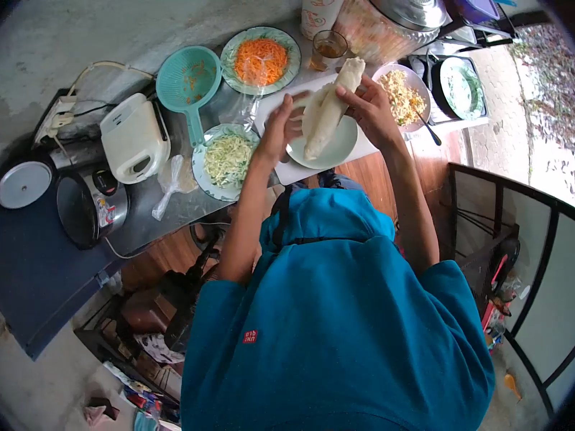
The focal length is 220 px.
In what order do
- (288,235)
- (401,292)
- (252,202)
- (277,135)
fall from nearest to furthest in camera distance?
(401,292) < (277,135) < (252,202) < (288,235)

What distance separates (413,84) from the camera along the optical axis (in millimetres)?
474

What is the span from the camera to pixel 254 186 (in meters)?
0.363

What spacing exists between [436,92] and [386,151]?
0.419 metres

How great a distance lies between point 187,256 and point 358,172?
4.661 feet

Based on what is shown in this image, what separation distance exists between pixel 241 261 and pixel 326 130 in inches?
10.14

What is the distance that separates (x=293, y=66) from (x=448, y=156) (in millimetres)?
1411

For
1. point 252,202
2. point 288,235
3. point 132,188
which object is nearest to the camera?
point 252,202

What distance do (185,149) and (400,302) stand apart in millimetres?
702

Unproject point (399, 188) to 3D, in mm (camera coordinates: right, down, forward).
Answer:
(189, -46, 335)

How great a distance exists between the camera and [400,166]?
12.22 inches

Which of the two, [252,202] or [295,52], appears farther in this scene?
[295,52]

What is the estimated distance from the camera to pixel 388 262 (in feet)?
0.949

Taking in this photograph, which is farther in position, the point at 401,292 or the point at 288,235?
the point at 288,235

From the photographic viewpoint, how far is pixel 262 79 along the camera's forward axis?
0.490 m

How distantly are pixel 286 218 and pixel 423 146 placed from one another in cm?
134.9

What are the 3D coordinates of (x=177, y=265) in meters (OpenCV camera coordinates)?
(-0.941, 0.427, 1.691)

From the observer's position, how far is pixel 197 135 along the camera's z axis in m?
0.494

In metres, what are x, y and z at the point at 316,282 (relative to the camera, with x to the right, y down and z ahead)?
(0.041, 0.094, 0.300)

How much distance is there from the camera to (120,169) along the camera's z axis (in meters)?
0.506

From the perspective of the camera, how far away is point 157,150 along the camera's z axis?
506 mm

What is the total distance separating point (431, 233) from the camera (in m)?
0.320
